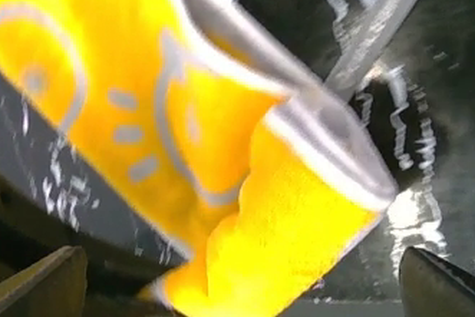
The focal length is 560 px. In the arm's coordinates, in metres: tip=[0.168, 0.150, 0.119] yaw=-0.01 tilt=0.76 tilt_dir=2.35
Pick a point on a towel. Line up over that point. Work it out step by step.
Towel: at (224, 142)
Where the gripper would land: (339, 193)
Error right in the picture ≈ -0.073 m
Error up in the picture ≈ -0.001 m
Picture right, in the arm's axes = (cos(yaw), sin(yaw)) = (cos(-0.01), sin(-0.01)) = (1.000, -0.010)
Picture up, in the arm's axes = (-sin(yaw), cos(yaw)) = (0.010, 1.000)
Move = error right × picture right + error up × picture up = -0.073 × (1.000, -0.010) + (-0.001) × (0.010, 1.000) = (-0.073, 0.000) m
Goal = tip + move = (0.168, 0.150) + (-0.073, 0.000) = (0.095, 0.150) m
Distance to move = √((-0.073)² + 0.000²) = 0.073 m
Lined up before moving (within 0.02 m)? 0.073 ≥ 0.02, so no
